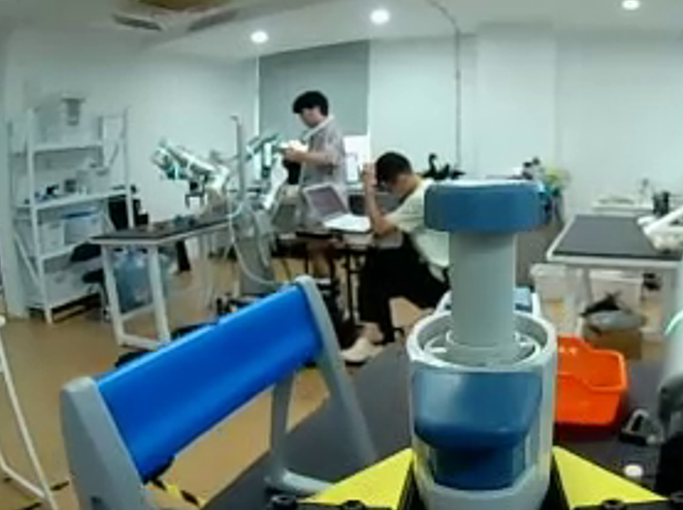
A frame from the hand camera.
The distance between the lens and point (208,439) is 87 in.
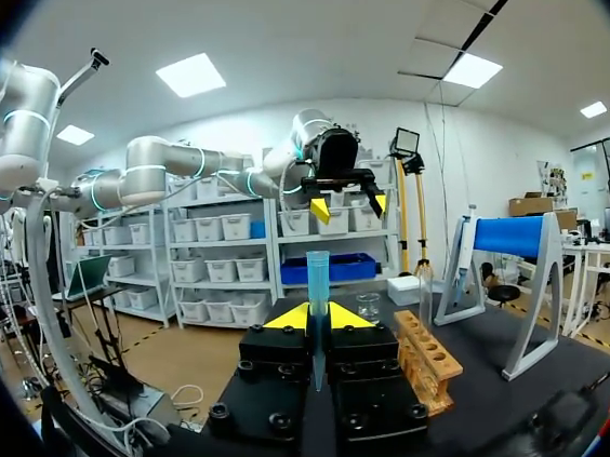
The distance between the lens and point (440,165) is 96 in.
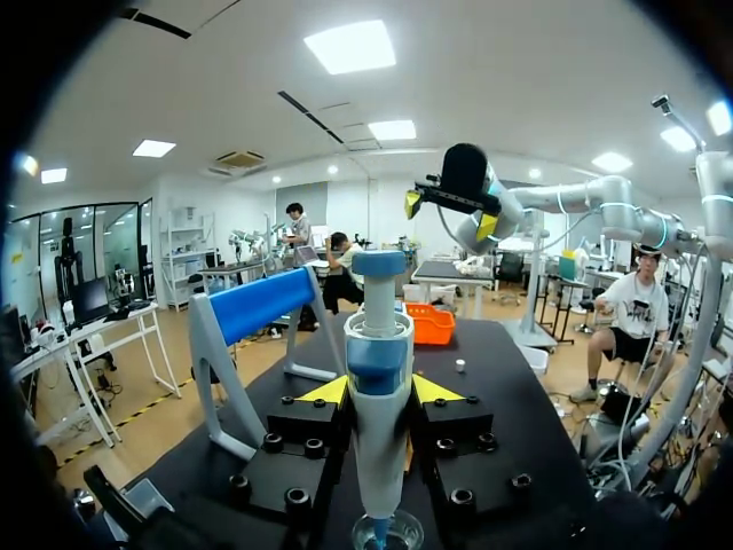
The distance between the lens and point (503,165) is 148 in.
